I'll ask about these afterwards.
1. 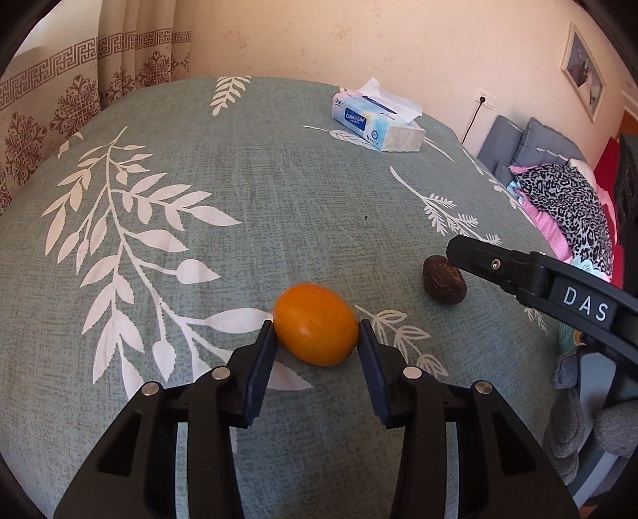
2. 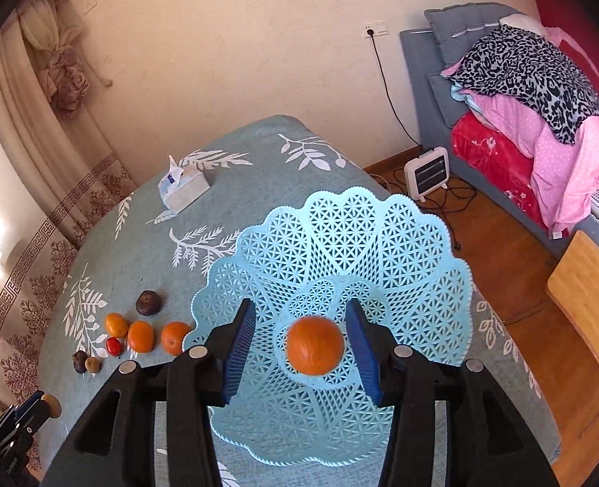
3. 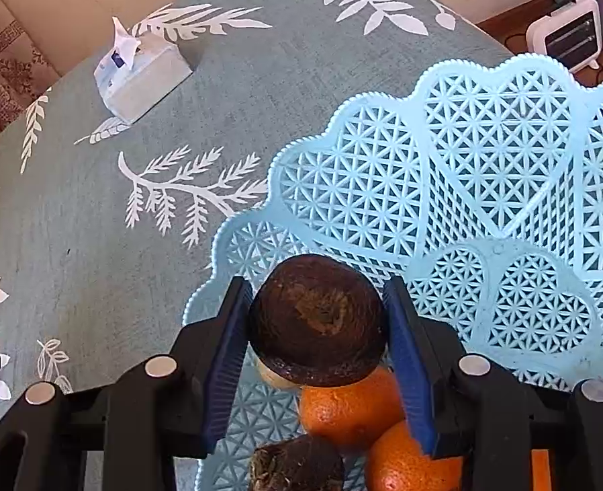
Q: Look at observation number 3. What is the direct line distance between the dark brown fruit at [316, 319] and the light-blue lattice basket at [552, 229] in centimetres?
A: 11.5
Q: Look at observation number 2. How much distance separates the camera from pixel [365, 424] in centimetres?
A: 11.8
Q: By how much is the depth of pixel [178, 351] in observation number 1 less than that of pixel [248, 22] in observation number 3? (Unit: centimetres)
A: 30.7
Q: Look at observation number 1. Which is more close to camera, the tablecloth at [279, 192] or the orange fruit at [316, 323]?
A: orange fruit
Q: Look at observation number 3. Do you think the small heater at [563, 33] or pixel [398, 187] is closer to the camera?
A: pixel [398, 187]
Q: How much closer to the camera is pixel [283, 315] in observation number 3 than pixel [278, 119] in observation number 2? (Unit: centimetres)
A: 45.4
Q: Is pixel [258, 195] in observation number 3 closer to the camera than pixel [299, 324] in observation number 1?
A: no
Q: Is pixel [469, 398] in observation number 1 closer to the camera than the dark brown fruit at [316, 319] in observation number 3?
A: yes
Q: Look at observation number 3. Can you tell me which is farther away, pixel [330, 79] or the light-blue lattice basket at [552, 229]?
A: pixel [330, 79]
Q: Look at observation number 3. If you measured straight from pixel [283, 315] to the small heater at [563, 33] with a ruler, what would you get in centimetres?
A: 130.5
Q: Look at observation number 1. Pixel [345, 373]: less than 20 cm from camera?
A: yes
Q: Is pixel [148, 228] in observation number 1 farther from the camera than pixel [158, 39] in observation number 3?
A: no
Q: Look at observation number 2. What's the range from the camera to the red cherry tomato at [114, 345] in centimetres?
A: 25.1
